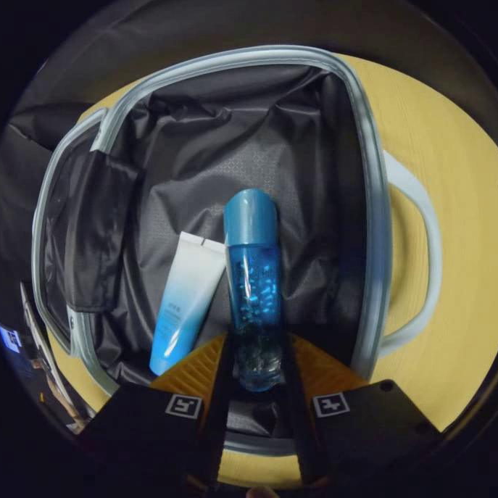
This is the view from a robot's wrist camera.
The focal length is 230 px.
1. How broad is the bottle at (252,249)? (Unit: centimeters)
3.1
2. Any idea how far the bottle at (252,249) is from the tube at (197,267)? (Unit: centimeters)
5.2
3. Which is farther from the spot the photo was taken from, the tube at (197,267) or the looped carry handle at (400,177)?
tube
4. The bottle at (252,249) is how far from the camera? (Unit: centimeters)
14.0
